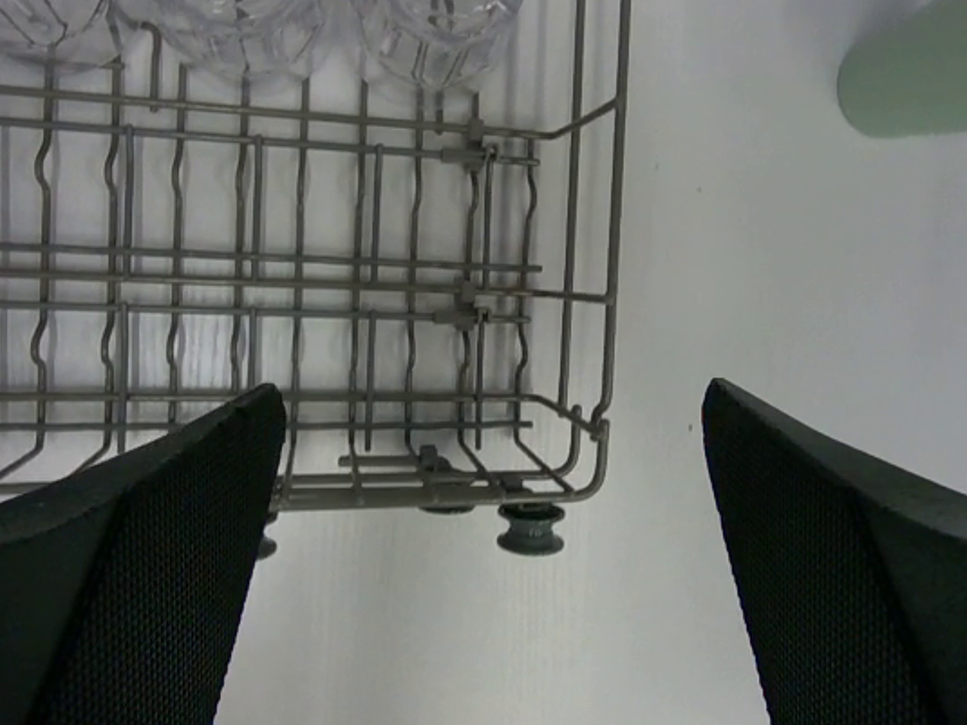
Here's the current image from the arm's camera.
<question>the green cup near <955, 53> less than 700 millimetres from the end effector fingertips
Answer yes or no.</question>
<answer>yes</answer>
<question>The rack near <268, 250> closer than 500 millimetres to the fingertips? Answer yes or no.</question>
<answer>yes</answer>
